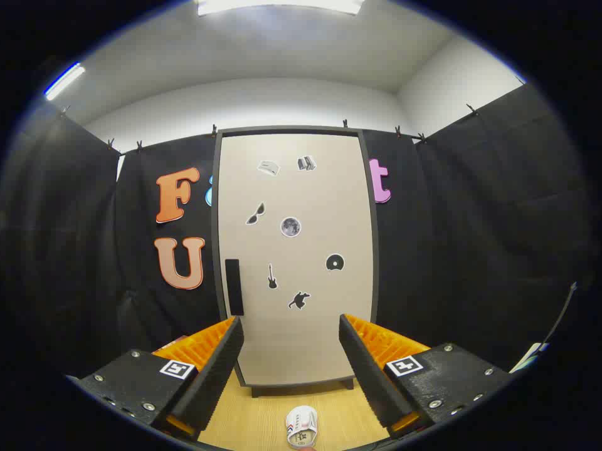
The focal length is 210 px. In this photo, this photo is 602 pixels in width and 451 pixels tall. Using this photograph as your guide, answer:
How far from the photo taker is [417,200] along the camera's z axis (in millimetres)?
1032

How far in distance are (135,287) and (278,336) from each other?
941mm

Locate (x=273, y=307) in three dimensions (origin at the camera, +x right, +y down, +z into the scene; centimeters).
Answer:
(-5.9, 20.8, 42.0)

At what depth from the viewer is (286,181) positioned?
447 millimetres

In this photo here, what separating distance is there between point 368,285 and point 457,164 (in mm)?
960

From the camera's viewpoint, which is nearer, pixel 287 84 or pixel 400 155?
pixel 400 155

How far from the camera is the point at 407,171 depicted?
3.429 feet

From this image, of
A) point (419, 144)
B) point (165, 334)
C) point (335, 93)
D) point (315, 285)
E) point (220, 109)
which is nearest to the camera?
point (315, 285)

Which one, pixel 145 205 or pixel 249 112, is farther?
pixel 249 112

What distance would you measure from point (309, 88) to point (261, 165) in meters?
1.531

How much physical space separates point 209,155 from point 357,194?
859 mm

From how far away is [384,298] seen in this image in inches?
38.63

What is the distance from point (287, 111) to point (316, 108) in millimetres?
241

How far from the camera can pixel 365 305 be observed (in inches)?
17.17

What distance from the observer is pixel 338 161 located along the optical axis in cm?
46.3

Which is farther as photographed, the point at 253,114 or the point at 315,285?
the point at 253,114

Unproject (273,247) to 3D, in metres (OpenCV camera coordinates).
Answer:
(-0.058, 0.052, 0.431)

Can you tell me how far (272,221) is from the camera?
0.435 m

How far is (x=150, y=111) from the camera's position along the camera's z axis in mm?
1085

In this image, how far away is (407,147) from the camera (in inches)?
41.89

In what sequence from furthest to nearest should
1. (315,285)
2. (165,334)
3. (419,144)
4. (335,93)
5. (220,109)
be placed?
(335,93)
(220,109)
(419,144)
(165,334)
(315,285)

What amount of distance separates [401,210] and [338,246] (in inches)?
29.69

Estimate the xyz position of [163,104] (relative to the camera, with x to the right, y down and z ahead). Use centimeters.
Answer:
(-111.7, -118.2, 112.1)
